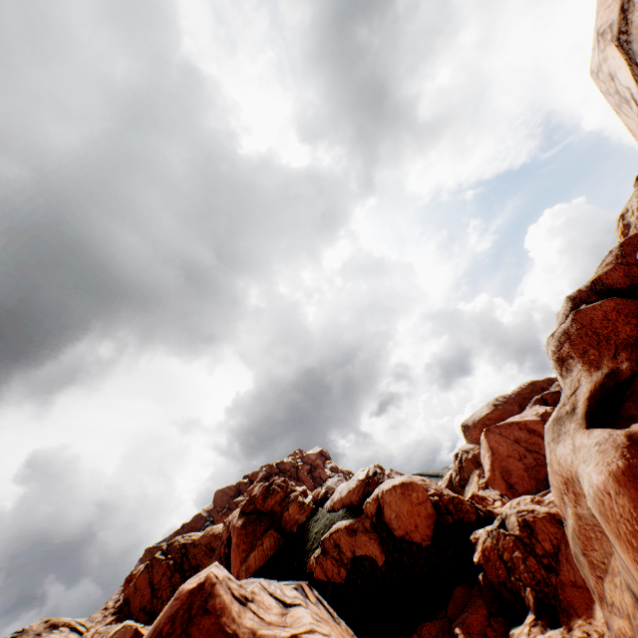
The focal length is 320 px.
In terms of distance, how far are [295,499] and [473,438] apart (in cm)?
4367

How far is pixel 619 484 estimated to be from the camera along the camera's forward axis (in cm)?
541

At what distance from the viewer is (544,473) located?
4872 centimetres

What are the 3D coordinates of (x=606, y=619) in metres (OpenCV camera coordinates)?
(6.72, 7.03, 7.46)

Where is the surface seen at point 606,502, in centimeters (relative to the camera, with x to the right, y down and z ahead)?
(499, 319, 554)

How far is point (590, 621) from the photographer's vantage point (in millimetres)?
15750

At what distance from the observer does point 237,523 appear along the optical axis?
43906 mm

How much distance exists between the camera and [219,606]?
10203mm

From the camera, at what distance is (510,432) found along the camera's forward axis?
5512cm

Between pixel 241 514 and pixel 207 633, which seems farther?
pixel 241 514

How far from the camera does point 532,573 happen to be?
61.7ft

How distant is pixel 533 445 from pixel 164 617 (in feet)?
198

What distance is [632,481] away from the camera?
210 inches

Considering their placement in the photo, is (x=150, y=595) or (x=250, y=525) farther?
(x=150, y=595)

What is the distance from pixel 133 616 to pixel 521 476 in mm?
62098

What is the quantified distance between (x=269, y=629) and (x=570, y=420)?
11388 mm

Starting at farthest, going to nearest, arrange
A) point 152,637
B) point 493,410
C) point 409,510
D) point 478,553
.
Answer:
point 493,410 → point 409,510 → point 478,553 → point 152,637

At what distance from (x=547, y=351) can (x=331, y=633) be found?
1300 cm

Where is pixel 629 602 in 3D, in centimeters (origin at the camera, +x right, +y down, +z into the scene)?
(610, 557, 627)

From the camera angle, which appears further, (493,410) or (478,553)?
(493,410)

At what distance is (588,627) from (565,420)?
15.0 m

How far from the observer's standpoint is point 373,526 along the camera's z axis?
2973 centimetres

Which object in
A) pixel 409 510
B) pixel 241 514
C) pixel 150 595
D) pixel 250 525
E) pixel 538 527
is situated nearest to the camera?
pixel 538 527
